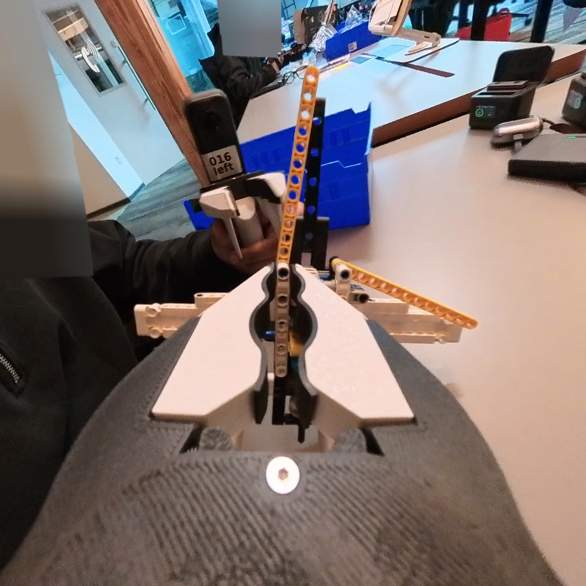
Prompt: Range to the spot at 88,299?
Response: 31.4 cm

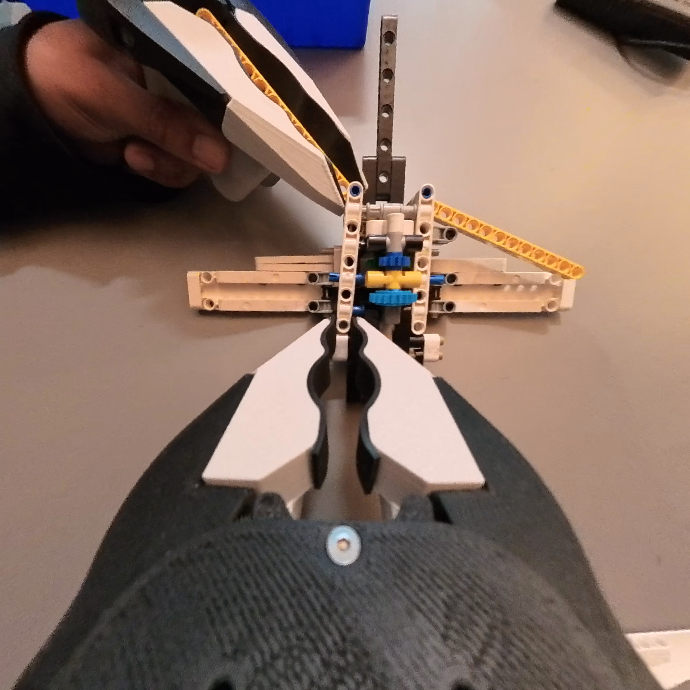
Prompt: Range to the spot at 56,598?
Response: 14.5 cm

